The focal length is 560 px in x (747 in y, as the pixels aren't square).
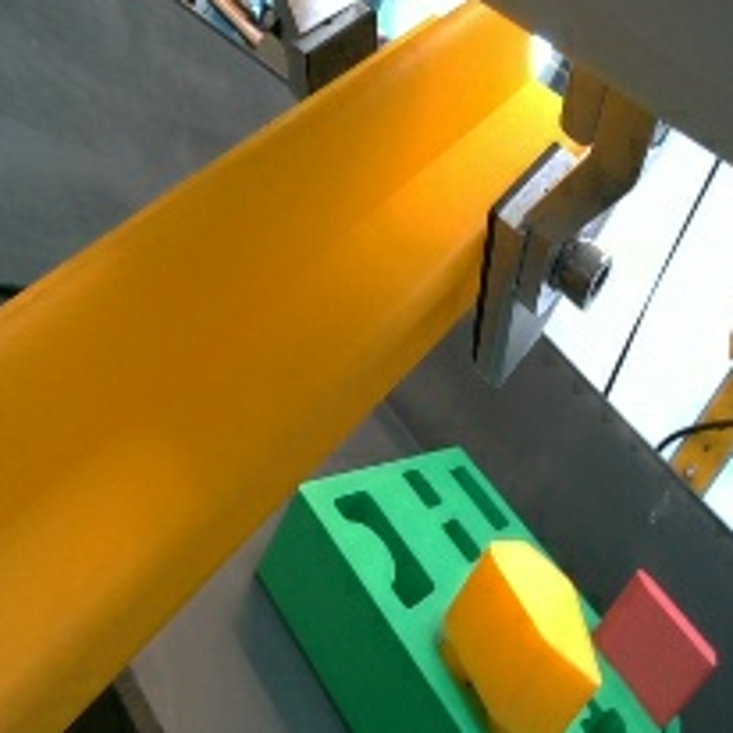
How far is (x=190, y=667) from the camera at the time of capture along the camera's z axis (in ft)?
0.828

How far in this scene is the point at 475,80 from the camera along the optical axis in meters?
0.128

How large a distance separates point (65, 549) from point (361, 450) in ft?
1.364

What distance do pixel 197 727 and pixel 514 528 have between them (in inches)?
11.27

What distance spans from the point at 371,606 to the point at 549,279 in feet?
0.666

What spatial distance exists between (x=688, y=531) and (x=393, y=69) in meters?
0.469

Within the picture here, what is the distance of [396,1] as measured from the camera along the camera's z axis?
4505 mm

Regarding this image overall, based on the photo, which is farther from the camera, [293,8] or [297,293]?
[293,8]

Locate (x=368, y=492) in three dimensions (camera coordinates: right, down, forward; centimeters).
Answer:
(0.1, 5.8, 34.1)

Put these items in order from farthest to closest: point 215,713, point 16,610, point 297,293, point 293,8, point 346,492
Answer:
1. point 346,492
2. point 215,713
3. point 293,8
4. point 297,293
5. point 16,610

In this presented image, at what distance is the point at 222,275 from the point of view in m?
0.097

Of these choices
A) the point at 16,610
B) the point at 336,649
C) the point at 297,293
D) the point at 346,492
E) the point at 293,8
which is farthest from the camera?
the point at 346,492

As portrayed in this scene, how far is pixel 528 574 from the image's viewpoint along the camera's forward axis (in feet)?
0.887

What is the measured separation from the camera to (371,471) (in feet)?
1.185

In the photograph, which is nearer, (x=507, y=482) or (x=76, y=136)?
(x=76, y=136)

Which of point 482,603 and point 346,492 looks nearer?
point 482,603

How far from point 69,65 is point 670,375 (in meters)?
1.167

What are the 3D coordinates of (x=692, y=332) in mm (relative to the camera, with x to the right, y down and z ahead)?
(704, -55, 1162)

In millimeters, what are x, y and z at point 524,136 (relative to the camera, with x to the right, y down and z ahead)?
(37, -40, 126)

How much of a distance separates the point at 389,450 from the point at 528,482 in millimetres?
136

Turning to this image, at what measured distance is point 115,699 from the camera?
0.161 m

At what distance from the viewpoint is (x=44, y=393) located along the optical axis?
8.4cm

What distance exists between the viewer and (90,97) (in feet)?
1.288
